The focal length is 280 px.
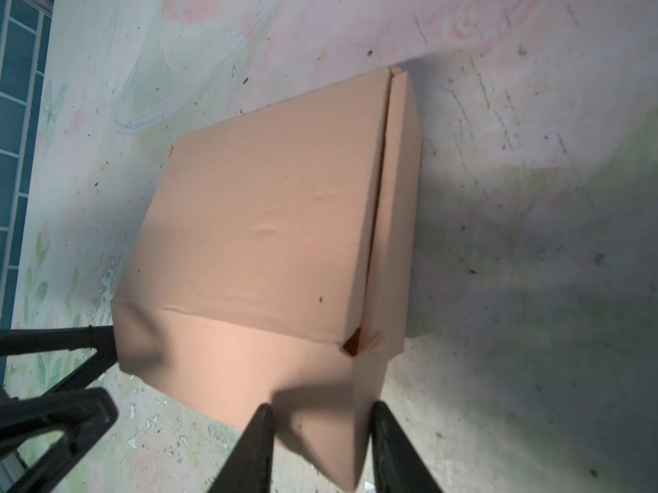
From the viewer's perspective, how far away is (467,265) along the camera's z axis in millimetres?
129

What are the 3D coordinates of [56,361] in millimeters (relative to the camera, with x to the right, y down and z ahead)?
(-351, 139, 337)

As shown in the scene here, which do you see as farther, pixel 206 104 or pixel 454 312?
pixel 206 104

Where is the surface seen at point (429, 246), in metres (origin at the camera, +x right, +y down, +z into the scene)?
(0.048, 0.000, 0.138)

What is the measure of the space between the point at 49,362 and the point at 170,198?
382mm

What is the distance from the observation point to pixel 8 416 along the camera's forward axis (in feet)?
0.277

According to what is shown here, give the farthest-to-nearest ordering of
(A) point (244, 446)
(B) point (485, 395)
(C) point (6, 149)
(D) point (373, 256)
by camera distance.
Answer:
(C) point (6, 149)
(B) point (485, 395)
(D) point (373, 256)
(A) point (244, 446)

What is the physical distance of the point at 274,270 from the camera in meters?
0.103

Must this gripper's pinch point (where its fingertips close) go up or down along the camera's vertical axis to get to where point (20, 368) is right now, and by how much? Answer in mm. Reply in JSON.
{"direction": "down", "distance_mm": 123}

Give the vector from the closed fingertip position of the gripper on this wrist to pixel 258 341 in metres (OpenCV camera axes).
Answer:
(-0.019, -0.023, 0.003)

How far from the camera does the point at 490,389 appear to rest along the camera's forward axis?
4.66 inches

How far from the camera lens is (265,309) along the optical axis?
97 millimetres

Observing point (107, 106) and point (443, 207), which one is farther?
point (107, 106)

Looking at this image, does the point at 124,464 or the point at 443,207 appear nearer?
the point at 443,207

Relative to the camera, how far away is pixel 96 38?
14.94 inches

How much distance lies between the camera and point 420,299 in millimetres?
136

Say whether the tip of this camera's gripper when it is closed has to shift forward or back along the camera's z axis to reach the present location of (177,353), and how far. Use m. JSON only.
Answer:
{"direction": "forward", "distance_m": 0.028}

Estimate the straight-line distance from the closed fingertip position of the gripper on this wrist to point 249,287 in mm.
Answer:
48

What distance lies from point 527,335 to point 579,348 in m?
0.016

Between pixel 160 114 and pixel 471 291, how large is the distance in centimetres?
30.9

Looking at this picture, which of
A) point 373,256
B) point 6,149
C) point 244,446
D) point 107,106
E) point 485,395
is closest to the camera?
point 244,446

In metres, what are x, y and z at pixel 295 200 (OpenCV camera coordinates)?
(-0.013, -0.017, 0.111)

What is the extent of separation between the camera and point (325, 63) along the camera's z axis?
182 mm

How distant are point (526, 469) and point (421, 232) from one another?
0.325ft

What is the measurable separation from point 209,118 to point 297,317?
0.210 meters

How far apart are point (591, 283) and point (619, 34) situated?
0.090 m

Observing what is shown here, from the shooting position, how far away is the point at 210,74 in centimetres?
24.1
